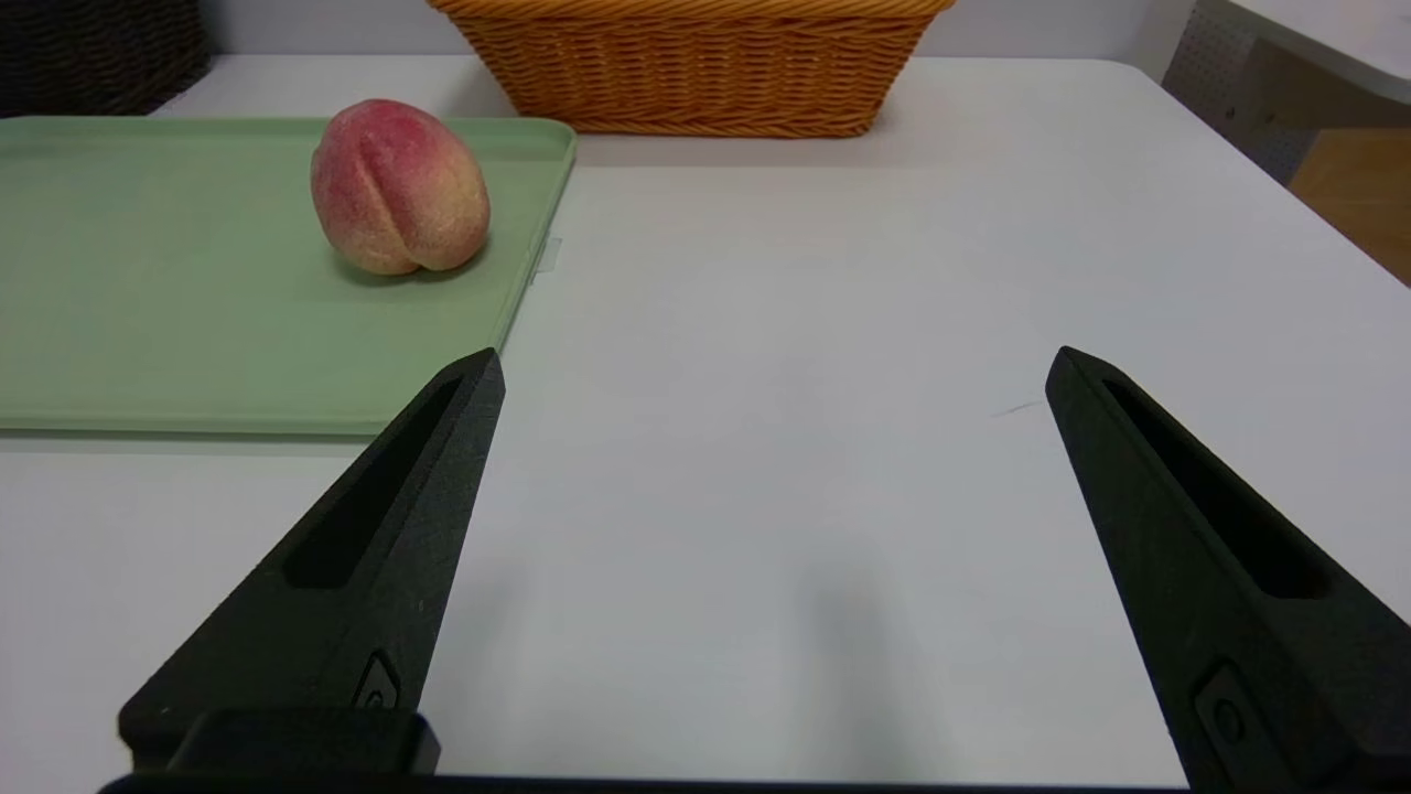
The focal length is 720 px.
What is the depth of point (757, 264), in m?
0.344
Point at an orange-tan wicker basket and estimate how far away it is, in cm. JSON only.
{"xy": [707, 71], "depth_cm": 41.3}
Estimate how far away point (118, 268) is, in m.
0.338
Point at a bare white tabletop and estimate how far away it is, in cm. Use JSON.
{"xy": [771, 463], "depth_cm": 24.9}
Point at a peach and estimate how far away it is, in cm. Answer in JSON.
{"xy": [400, 186], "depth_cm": 28.9}
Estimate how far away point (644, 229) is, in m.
0.369
